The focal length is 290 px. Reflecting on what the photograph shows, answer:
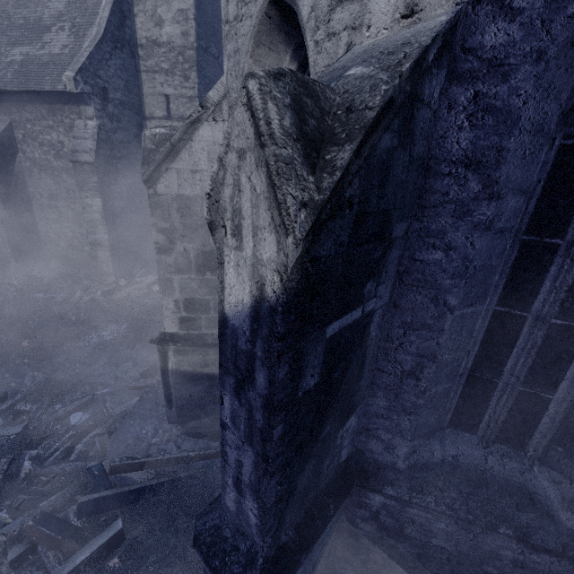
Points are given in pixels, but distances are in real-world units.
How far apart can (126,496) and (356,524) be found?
338 centimetres

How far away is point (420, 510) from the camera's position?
2.68 meters

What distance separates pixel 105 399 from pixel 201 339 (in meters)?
3.28

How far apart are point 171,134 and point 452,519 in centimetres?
525

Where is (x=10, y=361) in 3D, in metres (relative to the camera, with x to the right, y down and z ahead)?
(-6.84, 1.85, 7.10)

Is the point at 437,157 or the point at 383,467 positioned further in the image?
the point at 383,467

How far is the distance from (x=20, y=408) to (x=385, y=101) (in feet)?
26.2

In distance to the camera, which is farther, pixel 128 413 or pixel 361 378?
pixel 128 413

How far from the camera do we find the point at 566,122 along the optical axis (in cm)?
179

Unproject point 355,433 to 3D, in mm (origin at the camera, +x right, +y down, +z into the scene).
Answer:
(650, 1389, 2719)

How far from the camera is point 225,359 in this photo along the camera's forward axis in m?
1.71

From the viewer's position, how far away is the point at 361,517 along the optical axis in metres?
2.96

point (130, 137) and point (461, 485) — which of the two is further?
point (130, 137)

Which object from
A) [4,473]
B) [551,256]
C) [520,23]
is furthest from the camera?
[4,473]

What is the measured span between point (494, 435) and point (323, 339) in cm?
228

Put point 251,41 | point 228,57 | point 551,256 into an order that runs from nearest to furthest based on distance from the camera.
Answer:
point 551,256 < point 251,41 < point 228,57

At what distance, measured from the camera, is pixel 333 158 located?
3.93 ft

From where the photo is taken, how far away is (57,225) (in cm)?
1230

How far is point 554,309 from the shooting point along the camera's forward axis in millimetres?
2152

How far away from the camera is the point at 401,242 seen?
201 cm

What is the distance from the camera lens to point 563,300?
2111mm

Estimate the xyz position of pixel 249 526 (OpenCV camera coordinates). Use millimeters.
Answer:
(-265, 1711, 2047)

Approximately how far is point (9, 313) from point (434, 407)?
38.4 feet
